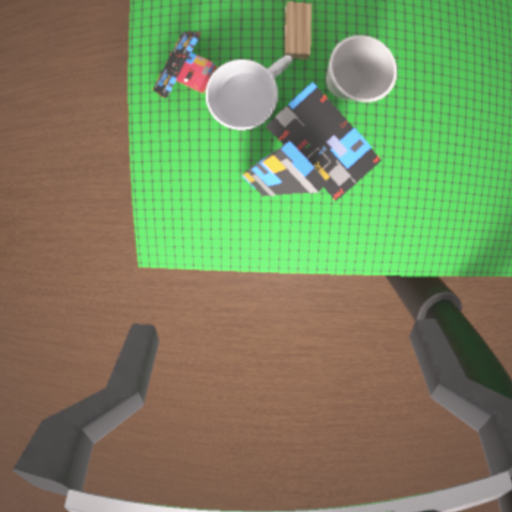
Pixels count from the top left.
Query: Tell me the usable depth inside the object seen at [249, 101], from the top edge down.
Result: 6.9 centimeters
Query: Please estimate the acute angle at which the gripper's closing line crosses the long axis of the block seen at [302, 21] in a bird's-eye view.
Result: 87 degrees
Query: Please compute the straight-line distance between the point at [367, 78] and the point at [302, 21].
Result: 12.1 centimeters
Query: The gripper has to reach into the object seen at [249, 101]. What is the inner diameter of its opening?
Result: 8.7 centimeters
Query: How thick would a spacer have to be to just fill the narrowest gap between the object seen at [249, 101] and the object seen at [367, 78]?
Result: 4.9 centimeters
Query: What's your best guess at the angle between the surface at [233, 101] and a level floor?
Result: 0 degrees
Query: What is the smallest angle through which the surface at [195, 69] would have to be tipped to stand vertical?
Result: 90 degrees
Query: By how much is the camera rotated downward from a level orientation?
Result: 69 degrees
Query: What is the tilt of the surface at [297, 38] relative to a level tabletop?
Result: 0 degrees
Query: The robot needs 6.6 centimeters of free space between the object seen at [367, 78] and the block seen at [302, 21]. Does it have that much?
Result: No
